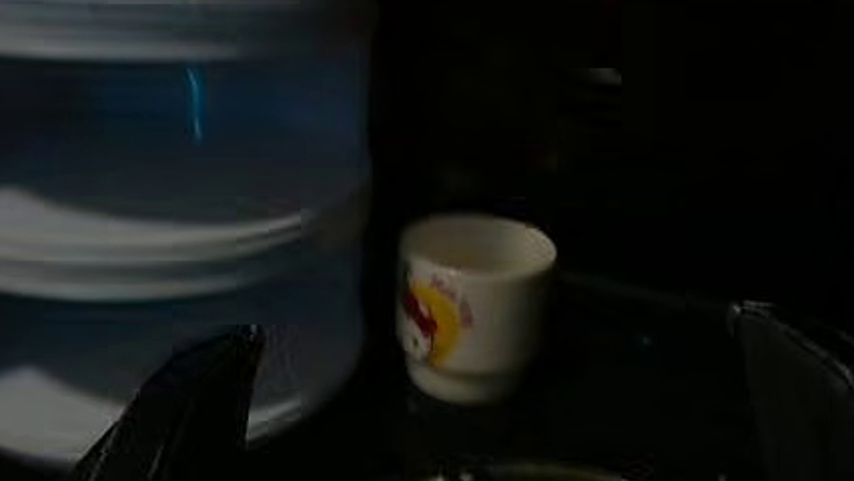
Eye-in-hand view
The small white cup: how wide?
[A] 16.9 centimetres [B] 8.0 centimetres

B

